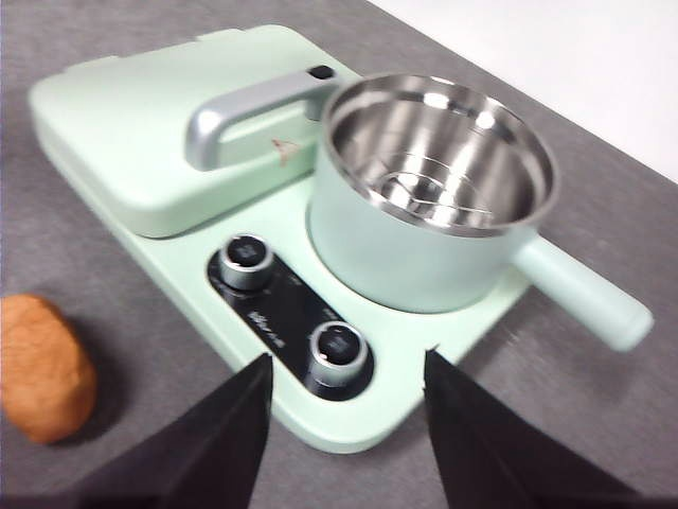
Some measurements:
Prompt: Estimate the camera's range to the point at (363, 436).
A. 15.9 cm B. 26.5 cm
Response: B

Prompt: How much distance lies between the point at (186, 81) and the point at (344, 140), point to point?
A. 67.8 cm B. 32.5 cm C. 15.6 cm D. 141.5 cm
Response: C

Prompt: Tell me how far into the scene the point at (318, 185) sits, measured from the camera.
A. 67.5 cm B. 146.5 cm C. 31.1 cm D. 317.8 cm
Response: C

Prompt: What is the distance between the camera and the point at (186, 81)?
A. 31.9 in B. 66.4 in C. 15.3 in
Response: C

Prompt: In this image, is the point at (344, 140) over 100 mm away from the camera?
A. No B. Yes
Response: B

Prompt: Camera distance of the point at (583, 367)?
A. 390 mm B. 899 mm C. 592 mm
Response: A

